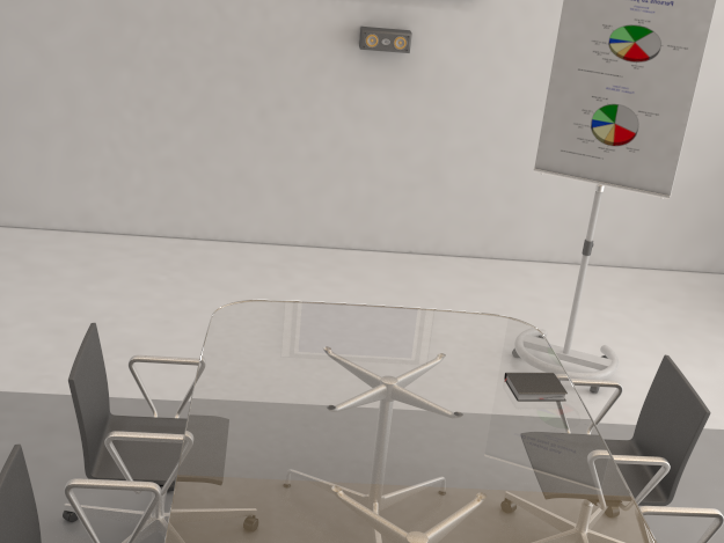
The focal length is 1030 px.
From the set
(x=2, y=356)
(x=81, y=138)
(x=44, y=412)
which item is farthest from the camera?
(x=81, y=138)

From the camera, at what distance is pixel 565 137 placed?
502cm

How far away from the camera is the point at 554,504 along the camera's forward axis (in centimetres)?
300

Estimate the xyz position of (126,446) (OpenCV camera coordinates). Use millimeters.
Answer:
(-833, 619, 3595)

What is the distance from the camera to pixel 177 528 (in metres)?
2.72

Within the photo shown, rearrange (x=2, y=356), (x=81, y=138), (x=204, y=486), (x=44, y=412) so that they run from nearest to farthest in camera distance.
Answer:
(x=204, y=486) < (x=44, y=412) < (x=2, y=356) < (x=81, y=138)

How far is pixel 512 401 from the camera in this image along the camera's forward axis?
11.7 feet

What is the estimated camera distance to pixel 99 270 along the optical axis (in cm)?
607

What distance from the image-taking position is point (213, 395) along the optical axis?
340cm

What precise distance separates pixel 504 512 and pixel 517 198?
3.99 metres

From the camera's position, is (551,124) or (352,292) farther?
(352,292)

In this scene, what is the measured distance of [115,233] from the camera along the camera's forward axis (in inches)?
261

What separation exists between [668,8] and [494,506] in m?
2.70

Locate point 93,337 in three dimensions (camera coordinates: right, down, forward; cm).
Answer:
(-94, 23, 358)

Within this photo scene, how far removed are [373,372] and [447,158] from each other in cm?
314

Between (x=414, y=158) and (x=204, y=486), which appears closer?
(x=204, y=486)

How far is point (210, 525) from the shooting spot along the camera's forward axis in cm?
275

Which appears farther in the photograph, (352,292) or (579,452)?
(352,292)

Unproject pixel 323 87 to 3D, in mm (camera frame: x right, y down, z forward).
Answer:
(-235, -1123, 6350)

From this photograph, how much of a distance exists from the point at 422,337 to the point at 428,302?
2.13 meters

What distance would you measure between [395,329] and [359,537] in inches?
53.2

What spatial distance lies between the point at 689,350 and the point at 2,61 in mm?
4352

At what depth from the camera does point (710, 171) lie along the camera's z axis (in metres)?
6.72
